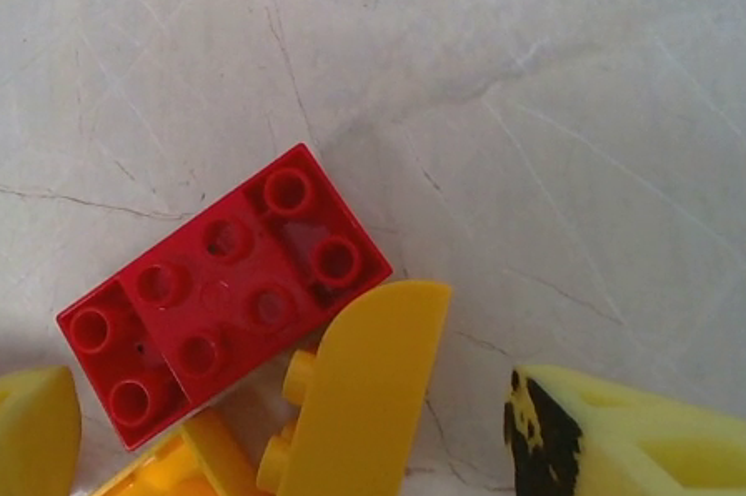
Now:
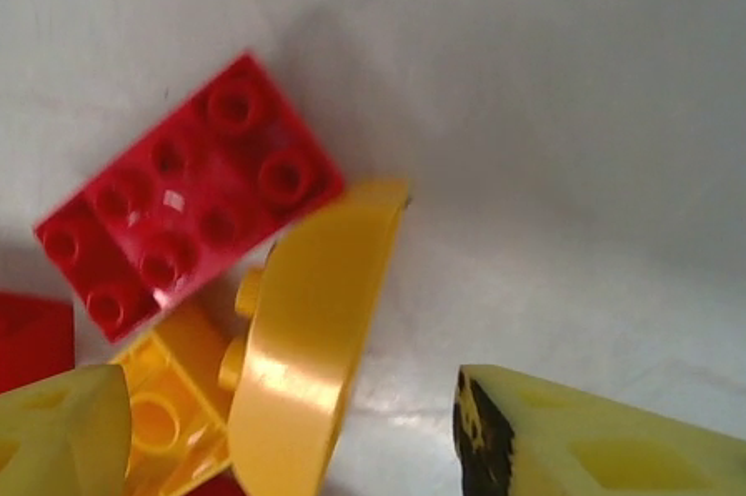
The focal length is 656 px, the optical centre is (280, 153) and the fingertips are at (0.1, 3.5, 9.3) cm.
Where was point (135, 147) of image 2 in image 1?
[182, 229]
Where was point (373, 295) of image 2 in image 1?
[428, 375]
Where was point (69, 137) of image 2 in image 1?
[96, 237]
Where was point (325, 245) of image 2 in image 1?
[387, 313]
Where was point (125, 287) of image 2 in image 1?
[156, 378]
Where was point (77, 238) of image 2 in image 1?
[109, 323]
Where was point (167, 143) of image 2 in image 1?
[216, 225]
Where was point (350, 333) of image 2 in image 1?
[407, 406]
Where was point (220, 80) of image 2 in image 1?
[275, 167]
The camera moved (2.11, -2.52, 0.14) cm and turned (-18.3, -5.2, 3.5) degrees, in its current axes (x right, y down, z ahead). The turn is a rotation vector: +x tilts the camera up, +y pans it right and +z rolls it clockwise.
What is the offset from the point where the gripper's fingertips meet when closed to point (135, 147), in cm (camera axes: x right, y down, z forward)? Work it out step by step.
In image 1: (182, 229)
Lens distortion: small
Corrected for the turn = (182, 229) rotated by (18.3, 5.2, -3.5) degrees = (240, 22)
Parallax in y = 22 - 147 = -125 px
Pixels from centre = 22 - 153 = -131 px
Depth = (focal length * move down - pixels from centre * move ahead) / parallax = (656 * (-2.52) - (-131) * 0.14) / (-125) = (-1653.12 - (-18.34)) / (-125) = -1634.78 / (-125) = 13.1 cm
Right of the camera = (x - centre x) * depth / focal length = (135 - 280) * 13.1 / 656 = -2.9 cm
Down from the camera = (y - centre y) * depth / focal length = (147 - 153) * 13.1 / 656 = -0.1 cm
From the fingertips = (right, down, depth) - fingertips = (-2.9, -0.1, 13.1) - (0.1, 3.5, 9.3) = (-3.0, -3.6, 3.8) cm
Between the fingers? no
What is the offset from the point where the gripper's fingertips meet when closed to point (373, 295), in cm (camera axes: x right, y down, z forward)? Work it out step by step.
In image 1: (428, 375)
Lens distortion: small
Corrected for the turn = (428, 375) rotated by (18.3, 5.2, -3.5) degrees = (490, 149)
Parallax in y = 149 - 295 = -146 px
Pixels from centre = 149 - 153 = -4 px
Depth = (focal length * move down - pixels from centre * move ahead) / parallax = (656 * (-2.52) - (-4) * 0.14) / (-146) = (-1653.12 - (-0.56)) / (-146) = -1652.56 / (-146) = 11.3 cm
Right of the camera = (x - centre x) * depth / focal length = (373 - 280) * 11.3 / 656 = 1.6 cm
Down from the camera = (y - centre y) * depth / focal length = (295 - 153) * 11.3 / 656 = 2.4 cm
From the fingertips = (right, down, depth) - fingertips = (1.6, 2.4, 11.3) - (0.1, 3.5, 9.3) = (1.5, -1.1, 2.0) cm
Between the fingers? no
